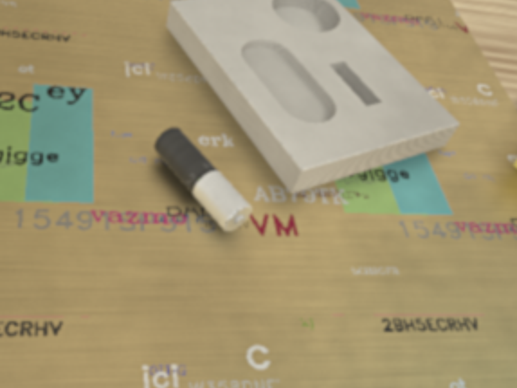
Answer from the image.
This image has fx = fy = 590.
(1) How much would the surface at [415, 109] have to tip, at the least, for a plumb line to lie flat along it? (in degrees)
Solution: 90
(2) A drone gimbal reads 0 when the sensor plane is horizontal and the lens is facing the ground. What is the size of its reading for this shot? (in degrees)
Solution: 45
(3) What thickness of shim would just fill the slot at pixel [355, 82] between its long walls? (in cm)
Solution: 1.0
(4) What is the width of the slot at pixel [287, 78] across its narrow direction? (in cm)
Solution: 2.8
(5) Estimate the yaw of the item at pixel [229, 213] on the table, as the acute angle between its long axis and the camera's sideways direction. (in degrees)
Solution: 49
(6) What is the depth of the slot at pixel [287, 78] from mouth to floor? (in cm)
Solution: 0.5
